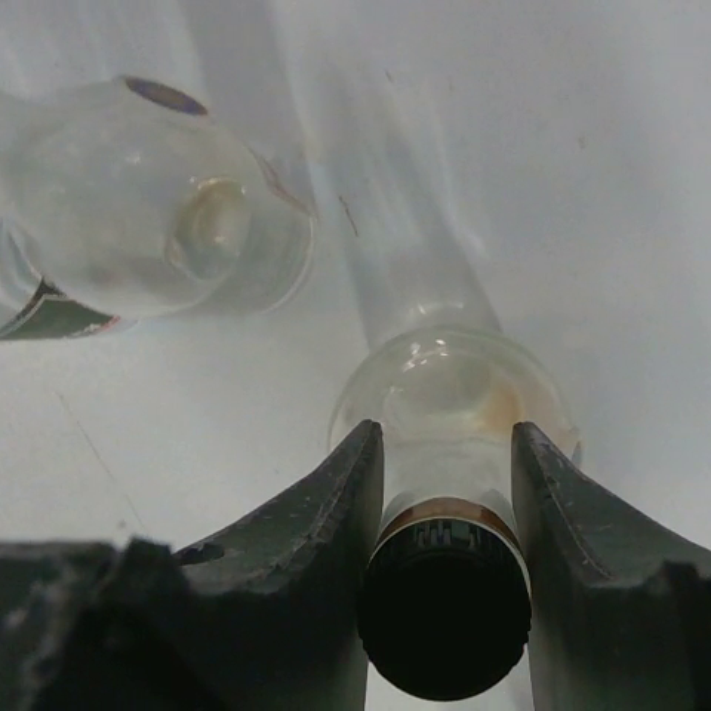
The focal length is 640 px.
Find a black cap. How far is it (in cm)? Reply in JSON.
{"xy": [442, 600], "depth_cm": 10.1}
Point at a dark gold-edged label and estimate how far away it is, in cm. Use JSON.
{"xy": [54, 317], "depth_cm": 29.4}
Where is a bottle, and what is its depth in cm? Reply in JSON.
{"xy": [89, 188], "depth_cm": 19.5}
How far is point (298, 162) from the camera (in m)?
0.370
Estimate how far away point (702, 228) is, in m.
0.365
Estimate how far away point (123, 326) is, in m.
0.373
